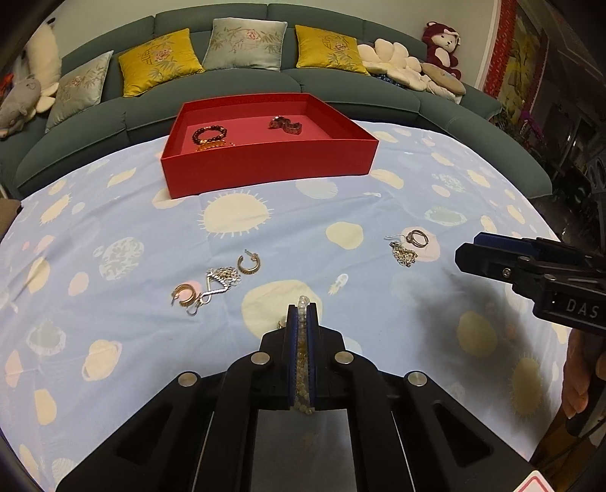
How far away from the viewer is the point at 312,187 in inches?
9.76

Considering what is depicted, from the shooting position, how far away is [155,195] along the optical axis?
8.57 inches

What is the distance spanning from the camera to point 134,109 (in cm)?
57.8

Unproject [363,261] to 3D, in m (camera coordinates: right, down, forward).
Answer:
(0.049, 0.006, 0.190)

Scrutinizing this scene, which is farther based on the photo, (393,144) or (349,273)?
(393,144)

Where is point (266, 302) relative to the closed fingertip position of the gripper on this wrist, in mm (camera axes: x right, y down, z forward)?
(-26, -2, 28)

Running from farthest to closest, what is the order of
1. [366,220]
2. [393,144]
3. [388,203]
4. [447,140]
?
[447,140] → [393,144] → [388,203] → [366,220]

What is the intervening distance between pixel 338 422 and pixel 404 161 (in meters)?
0.36

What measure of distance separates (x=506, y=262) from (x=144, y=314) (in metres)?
0.24

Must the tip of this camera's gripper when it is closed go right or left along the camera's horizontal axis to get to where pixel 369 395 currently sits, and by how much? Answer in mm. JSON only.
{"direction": "right", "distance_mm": 20}

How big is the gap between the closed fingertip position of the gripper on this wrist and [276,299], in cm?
3.5

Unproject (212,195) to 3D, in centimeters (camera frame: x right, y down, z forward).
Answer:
(-9.4, -6.0, 22.3)

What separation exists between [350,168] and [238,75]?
88.6cm

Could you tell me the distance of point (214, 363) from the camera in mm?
126

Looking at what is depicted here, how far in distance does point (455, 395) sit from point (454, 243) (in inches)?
6.34

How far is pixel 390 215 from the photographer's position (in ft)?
0.77

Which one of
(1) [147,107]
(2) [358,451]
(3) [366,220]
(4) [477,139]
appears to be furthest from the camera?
(4) [477,139]

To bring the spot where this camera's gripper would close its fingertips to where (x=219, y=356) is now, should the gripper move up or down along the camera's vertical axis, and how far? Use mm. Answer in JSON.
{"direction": "down", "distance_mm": 29}

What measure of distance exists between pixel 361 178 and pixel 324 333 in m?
0.23

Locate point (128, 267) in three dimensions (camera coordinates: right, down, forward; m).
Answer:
(-0.149, 0.011, 0.159)

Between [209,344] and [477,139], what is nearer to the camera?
[209,344]

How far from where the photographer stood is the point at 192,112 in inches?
13.02

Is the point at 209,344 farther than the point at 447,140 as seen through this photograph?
No

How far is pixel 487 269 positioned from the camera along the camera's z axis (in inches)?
4.27

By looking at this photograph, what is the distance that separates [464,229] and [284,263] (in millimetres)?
223

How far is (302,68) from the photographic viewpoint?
958 mm

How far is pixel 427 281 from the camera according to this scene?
184mm
